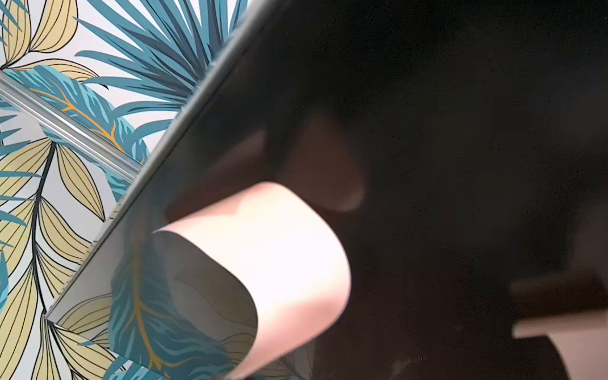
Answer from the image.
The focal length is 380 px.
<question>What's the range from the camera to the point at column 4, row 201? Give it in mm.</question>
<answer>604</answer>
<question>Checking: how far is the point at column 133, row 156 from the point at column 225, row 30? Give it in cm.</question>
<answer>39.3</answer>
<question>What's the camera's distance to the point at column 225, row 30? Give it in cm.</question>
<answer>47.6</answer>
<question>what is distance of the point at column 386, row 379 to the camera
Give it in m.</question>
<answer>0.190</answer>
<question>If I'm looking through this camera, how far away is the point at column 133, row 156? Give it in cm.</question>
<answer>74.6</answer>
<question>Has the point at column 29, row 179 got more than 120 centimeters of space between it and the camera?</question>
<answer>no</answer>
